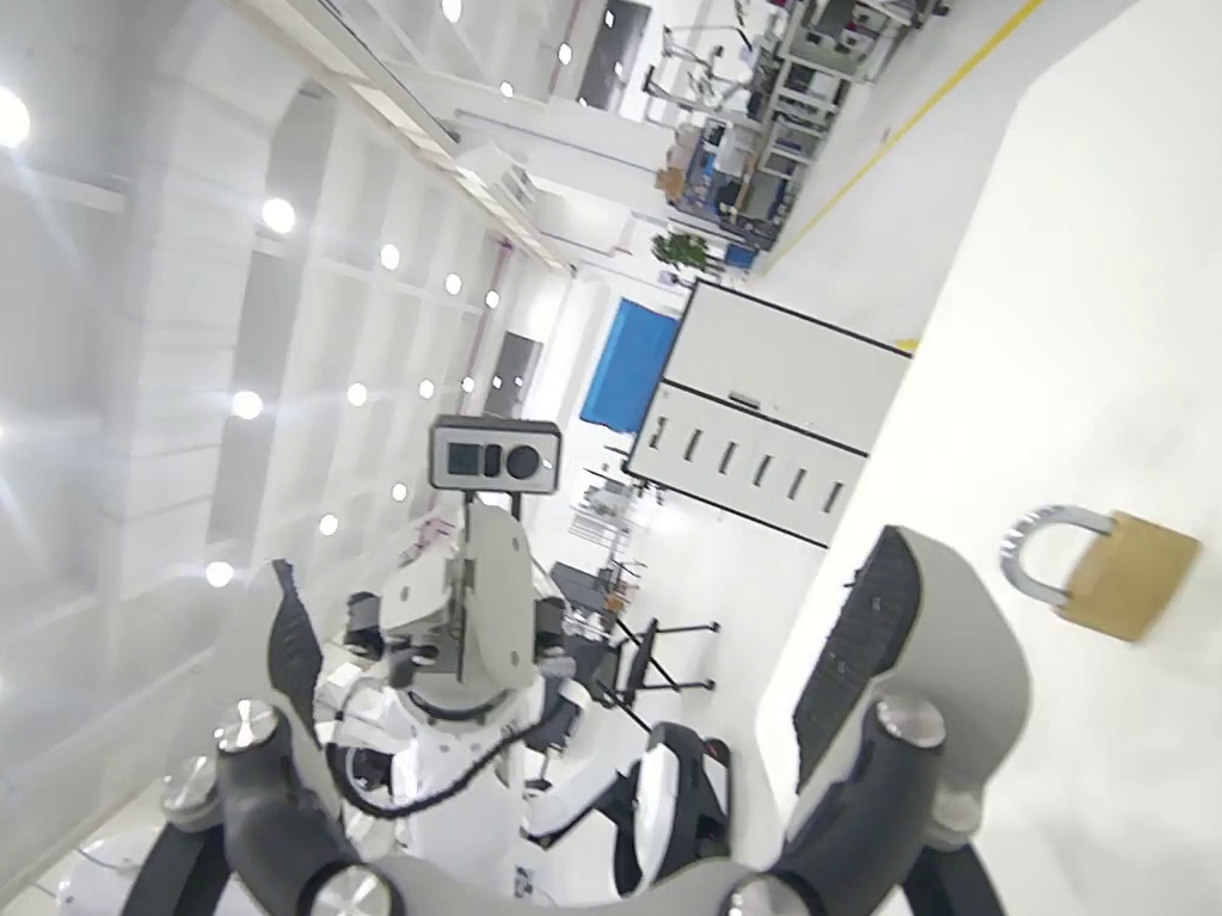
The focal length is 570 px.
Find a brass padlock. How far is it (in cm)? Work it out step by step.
Pixel: (1129, 578)
Endpoints: (1073, 624), (1113, 512)
Apparent span = √((1113 − 1073)² + (624 − 512)²) = 119 px
Physical span ≈ 4.4 cm
Depth = focal length × physical span ÷ apparent span = 570 × 4.4 ÷ 119 = 21.1 cm
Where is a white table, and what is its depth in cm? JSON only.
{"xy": [1141, 284], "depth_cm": 25.4}
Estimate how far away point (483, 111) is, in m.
4.797
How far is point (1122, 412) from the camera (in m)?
0.248
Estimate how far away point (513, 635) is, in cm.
25.3
